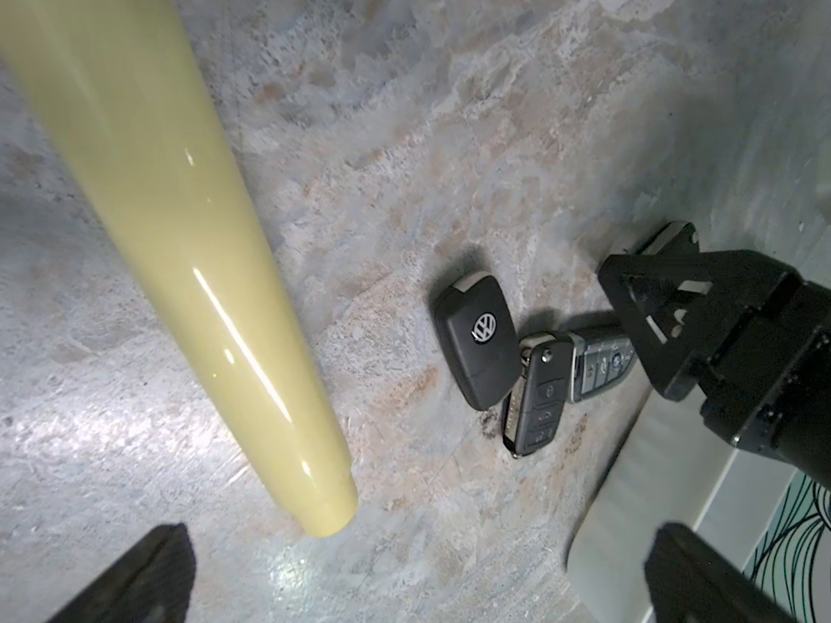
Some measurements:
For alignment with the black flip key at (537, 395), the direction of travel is right.
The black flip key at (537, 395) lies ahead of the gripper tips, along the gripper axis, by 5 in.
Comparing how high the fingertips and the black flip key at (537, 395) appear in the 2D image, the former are lower.
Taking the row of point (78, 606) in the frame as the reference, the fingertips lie above it.
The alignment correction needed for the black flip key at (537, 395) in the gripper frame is 2 in to the right and 3 in down.
